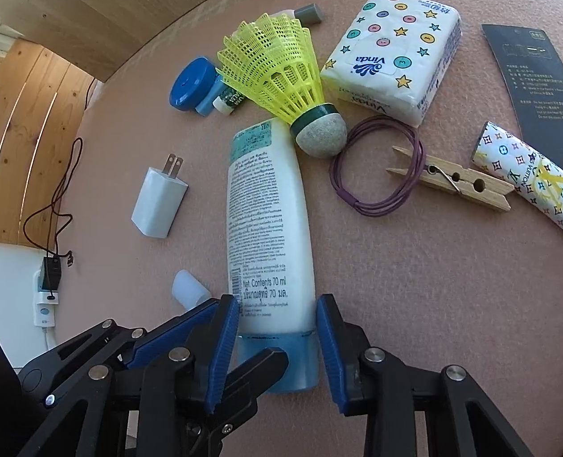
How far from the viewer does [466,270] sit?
9.9 centimetres

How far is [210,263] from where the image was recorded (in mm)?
177

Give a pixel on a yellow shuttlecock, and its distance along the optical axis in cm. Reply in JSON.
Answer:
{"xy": [284, 74], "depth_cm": 12.1}

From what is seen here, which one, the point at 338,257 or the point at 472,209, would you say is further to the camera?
the point at 338,257

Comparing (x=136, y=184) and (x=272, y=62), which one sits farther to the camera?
(x=136, y=184)

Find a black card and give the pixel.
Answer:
[542,96]

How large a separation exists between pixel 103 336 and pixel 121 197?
0.649ft

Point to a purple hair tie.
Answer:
[377, 165]

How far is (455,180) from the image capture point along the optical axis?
102 mm

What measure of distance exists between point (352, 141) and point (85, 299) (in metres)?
0.380

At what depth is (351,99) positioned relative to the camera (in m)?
0.128

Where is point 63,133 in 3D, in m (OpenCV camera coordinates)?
(-0.476, -0.211, 0.439)

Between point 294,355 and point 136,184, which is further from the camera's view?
point 136,184

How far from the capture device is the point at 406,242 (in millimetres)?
116

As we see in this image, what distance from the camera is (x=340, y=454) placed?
0.364 ft

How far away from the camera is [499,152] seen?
0.087m

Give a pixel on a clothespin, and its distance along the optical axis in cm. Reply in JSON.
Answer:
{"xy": [453, 181], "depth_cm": 9.8}

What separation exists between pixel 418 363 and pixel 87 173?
0.484 m

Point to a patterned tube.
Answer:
[542,185]

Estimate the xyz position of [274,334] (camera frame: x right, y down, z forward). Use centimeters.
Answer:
(-0.3, 4.4, 10.9)

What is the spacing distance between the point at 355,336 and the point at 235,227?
73 mm

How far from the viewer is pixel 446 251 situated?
0.344 ft

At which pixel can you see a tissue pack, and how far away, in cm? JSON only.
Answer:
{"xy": [397, 61], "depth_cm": 9.8}
